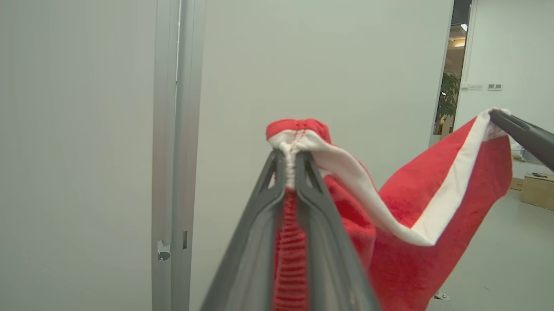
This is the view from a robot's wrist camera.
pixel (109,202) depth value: 0.364 metres
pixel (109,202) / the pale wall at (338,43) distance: 0.538 metres
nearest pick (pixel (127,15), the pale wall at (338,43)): Pixel (127,15)
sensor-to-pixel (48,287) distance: 0.343 metres
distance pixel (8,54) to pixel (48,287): 0.305 metres
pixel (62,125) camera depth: 0.310 metres
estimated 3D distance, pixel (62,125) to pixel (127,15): 0.164 metres
